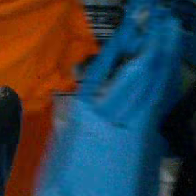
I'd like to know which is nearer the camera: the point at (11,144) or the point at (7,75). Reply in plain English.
The point at (11,144) is in front.
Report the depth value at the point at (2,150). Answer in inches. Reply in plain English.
3.1 in from the camera.
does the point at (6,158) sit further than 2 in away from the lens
Yes.
